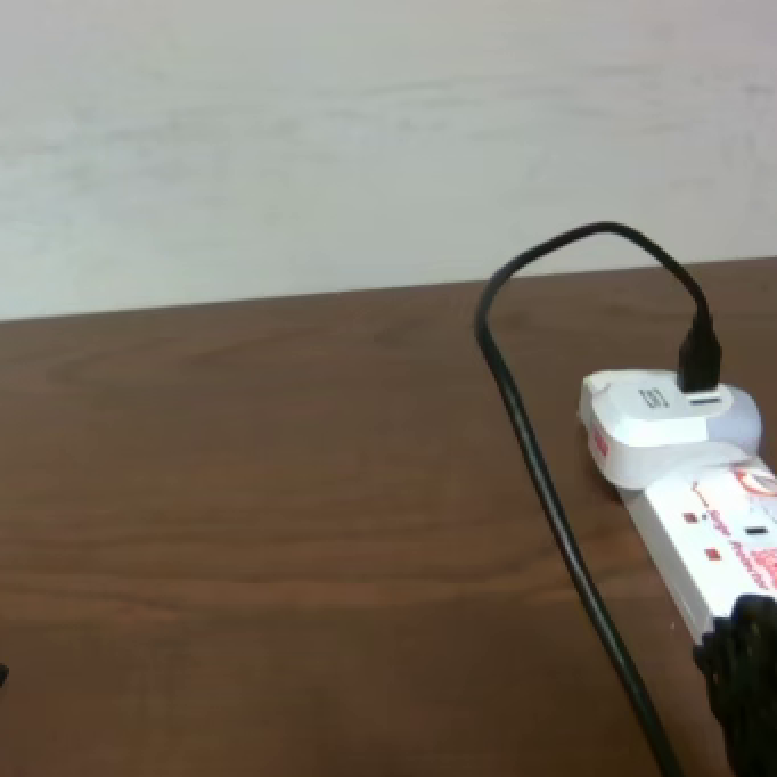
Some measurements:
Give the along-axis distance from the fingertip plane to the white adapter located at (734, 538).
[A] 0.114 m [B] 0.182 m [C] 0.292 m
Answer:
[B] 0.182 m
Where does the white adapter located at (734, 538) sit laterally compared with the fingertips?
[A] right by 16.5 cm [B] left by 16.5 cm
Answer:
[A] right by 16.5 cm
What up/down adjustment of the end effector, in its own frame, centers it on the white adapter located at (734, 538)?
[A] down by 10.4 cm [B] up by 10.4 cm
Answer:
[A] down by 10.4 cm
